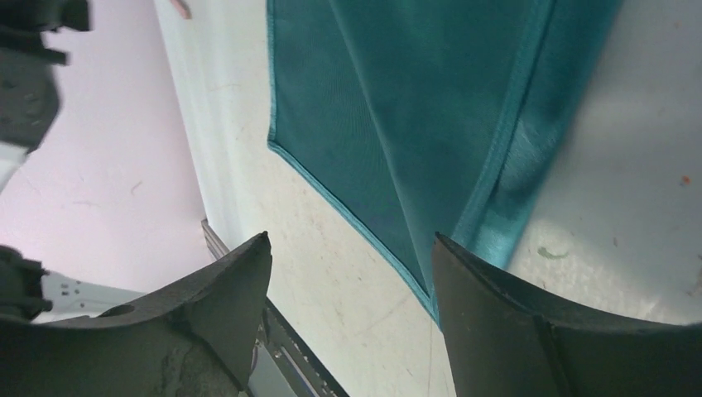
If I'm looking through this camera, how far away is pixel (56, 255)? 723 millimetres.
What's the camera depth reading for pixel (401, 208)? 209 millimetres.
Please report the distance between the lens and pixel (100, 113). 696 millimetres.
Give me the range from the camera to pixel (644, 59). 102 millimetres.
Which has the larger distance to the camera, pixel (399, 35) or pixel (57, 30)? Pixel (57, 30).
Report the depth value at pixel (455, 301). 114 millimetres.
